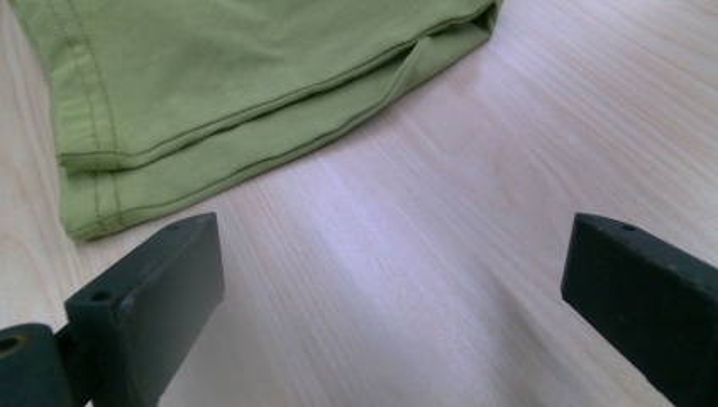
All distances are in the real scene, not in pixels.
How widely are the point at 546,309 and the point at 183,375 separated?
0.11 meters

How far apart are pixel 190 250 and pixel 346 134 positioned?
93 mm

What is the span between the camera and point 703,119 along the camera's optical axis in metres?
0.15

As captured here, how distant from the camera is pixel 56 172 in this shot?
15.1cm

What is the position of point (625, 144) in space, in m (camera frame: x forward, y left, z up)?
(0.149, -0.109, 0.024)

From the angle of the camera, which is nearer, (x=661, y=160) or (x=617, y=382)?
(x=617, y=382)

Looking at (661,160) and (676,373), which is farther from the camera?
(661,160)

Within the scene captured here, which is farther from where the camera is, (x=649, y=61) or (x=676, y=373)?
(x=649, y=61)

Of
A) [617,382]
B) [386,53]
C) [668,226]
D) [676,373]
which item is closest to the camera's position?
[676,373]

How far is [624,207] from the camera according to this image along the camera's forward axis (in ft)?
0.44

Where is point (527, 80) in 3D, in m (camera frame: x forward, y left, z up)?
(0.170, -0.078, 0.057)

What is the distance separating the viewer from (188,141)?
6.00 inches

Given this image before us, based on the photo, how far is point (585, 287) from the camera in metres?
0.08

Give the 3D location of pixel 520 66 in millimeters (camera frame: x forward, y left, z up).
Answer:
(174, -77, 65)

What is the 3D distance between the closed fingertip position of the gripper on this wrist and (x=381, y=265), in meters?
0.02

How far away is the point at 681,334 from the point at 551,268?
6.1 centimetres

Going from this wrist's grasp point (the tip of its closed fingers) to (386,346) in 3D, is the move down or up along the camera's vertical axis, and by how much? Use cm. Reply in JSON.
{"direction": "down", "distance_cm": 3.7}

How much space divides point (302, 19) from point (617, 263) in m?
0.18

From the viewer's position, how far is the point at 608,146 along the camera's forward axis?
0.15m

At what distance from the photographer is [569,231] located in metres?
0.13

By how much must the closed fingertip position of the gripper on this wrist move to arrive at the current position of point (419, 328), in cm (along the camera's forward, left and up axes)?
(0.1, -1.0, -3.2)

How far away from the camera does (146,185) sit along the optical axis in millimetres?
143

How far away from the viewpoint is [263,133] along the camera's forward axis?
15.4 centimetres

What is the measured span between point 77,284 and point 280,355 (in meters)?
0.08

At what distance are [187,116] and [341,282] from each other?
0.330 ft

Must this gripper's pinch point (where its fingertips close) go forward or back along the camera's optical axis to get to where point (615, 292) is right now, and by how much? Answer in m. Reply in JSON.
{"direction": "back", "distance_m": 0.038}

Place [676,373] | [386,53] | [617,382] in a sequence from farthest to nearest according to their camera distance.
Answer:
[386,53]
[617,382]
[676,373]
